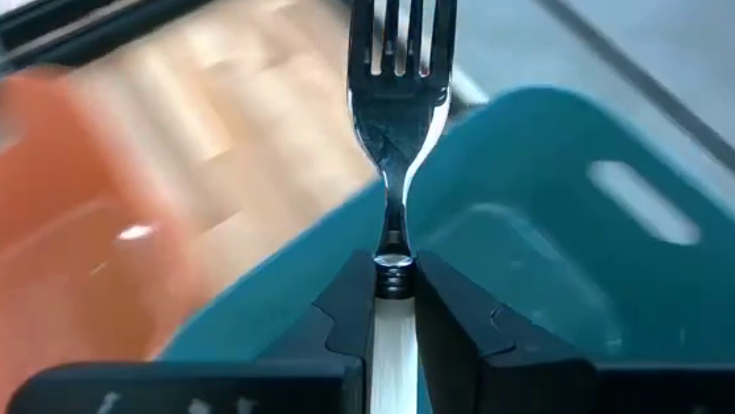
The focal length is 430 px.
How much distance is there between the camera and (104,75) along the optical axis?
36.8 cm

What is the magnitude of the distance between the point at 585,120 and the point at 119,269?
316 mm

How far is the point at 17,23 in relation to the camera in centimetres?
36.5

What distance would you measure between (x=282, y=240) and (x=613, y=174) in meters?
0.220

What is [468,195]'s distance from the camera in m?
0.303

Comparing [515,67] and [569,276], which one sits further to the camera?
[515,67]

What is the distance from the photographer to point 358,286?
0.276ft

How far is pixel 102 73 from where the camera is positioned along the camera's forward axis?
1.210 feet

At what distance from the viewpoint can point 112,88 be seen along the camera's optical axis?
0.363 metres

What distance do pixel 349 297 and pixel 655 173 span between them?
21.2cm

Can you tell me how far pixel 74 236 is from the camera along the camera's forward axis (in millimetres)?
306

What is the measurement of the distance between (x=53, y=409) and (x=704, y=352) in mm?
289

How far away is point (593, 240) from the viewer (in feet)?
0.912

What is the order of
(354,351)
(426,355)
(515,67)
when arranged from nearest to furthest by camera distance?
(354,351), (426,355), (515,67)

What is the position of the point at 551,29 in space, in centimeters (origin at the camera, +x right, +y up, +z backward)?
(64.5, 62.2, -149.4)

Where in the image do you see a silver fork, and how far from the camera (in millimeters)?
(402, 91), 102 millimeters

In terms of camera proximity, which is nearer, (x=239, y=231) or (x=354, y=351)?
(x=354, y=351)

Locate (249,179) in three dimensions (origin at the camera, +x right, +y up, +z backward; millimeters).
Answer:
(-93, 21, -336)
